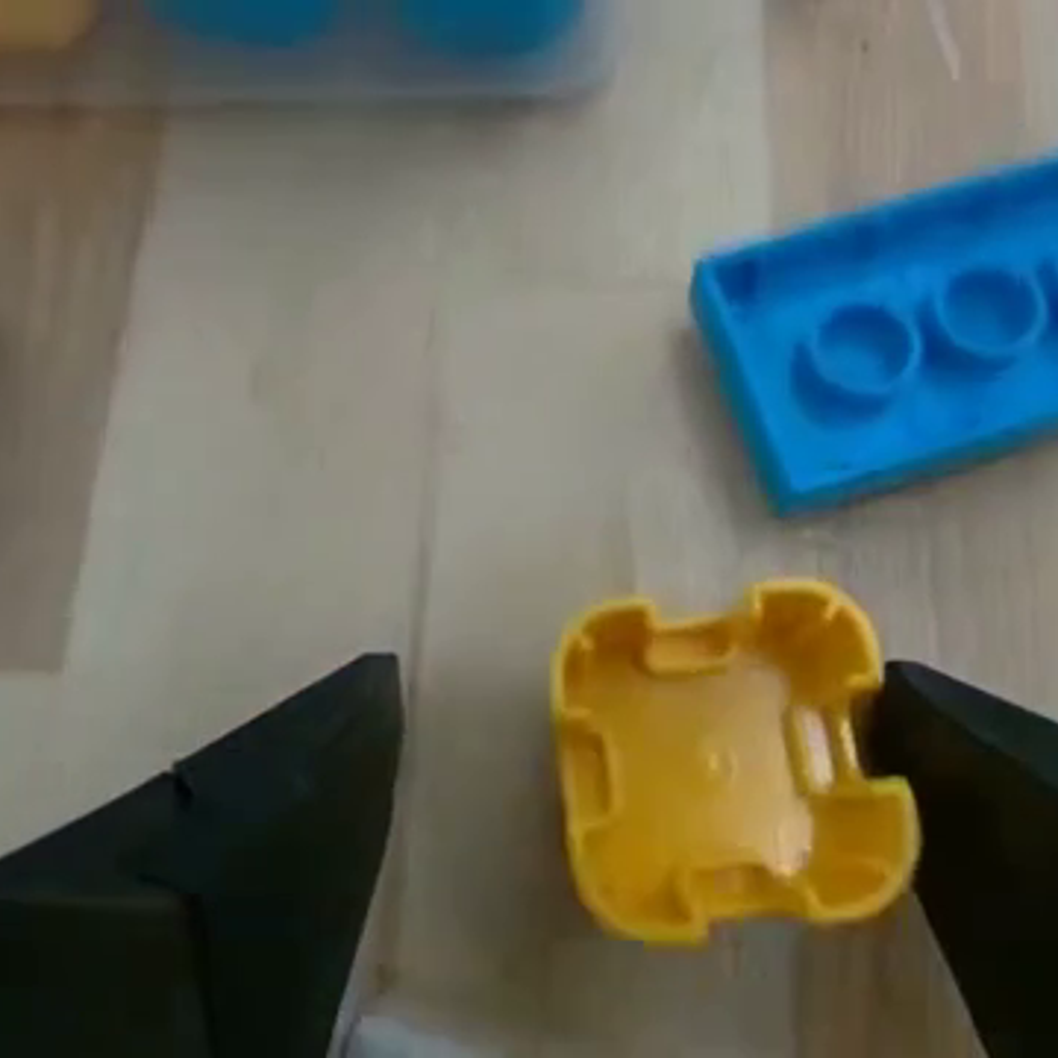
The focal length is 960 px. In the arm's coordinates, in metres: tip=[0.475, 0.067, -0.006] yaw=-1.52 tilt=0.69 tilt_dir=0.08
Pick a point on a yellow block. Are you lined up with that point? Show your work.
Yellow block: at (733, 762)
Going straight down, the gripper lands at: (642, 695)
Gap right in the image ≈ 0.009 m
Gap up in the image ≈ -0.007 m
Image right, in the arm's axes = (cos(yaw), sin(yaw)) = (cos(-1.52), sin(-1.52)) = (0.051, -0.999)
Image up, in the arm's axes = (-sin(yaw), cos(yaw)) = (0.999, 0.051)
Move = gap right * image right + gap up * image up = 0.009 * (0.051, -0.999) + (-0.007) * (0.999, 0.051) = (-0.007, -0.009) m
Target = tip + move = (0.475, 0.067) + (-0.007, -0.009) = (0.468, 0.058) m
Distance to move = sqrt((-0.007)^2 + (-0.009)^2) = 0.011 m
Lined up (within 0.02 m)? 0.011 < 0.02, so yes
